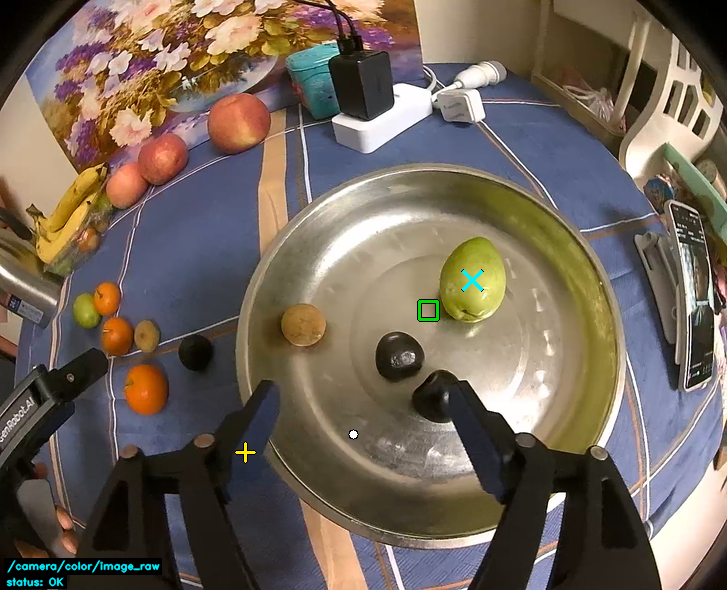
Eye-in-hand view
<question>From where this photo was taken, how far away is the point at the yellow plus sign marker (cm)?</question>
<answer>7.0</answer>
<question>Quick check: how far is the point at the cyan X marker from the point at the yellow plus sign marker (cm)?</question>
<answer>13.0</answer>
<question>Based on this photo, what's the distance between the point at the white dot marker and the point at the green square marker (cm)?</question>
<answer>9.0</answer>
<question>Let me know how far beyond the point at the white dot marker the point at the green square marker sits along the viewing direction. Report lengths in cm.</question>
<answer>2.3</answer>
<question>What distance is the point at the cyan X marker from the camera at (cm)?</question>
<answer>13.9</answer>
